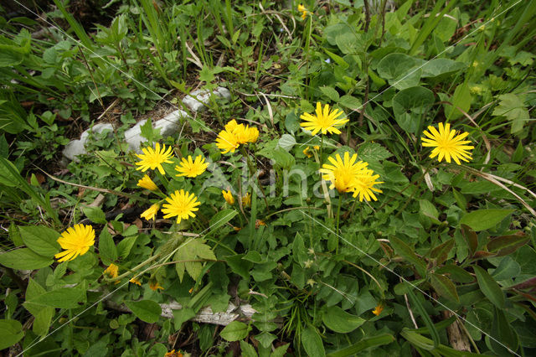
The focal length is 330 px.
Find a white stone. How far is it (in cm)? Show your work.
Position in the image: (203, 98)
Opposite edges: (182, 102), (230, 92)
Span in pixels = sqrt((230 - 182)^2 + (102 - 92)^2) = 49 px
Physical span ≈ 6.0 cm
Depth = focal length * physical span / span in pixels = 330 * 6.0 / 49 = 40.4 cm
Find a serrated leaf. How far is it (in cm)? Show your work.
Position in the image: (341, 320)
Opposite edges: (322, 316), (363, 323)
Span in pixels = sqrt((363 - 322)^2 + (323 - 316)^2) = 42 px
Physical span ≈ 3.2 cm
Depth = focal length * physical span / span in pixels = 330 * 3.2 / 42 = 25.1 cm
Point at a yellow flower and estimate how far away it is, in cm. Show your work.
Position in the image: (447, 144)
Opposite edges: (423, 132), (471, 157)
Span in pixels = sqrt((471 - 423)^2 + (157 - 132)^2) = 54 px
Physical span ≈ 4.4 cm
Depth = focal length * physical span / span in pixels = 330 * 4.4 / 54 = 26.9 cm
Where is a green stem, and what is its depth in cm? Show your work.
Position in the image: (337, 221)
Opposite edges: (336, 253), (339, 193)
Span in pixels = sqrt((339 - 336)^2 + (253 - 193)^2) = 60 px
Physical span ≈ 4.5 cm
Depth = focal length * physical span / span in pixels = 330 * 4.5 / 60 = 24.8 cm
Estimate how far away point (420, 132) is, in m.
0.33
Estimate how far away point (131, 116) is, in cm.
39.2
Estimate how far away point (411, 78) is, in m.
0.33
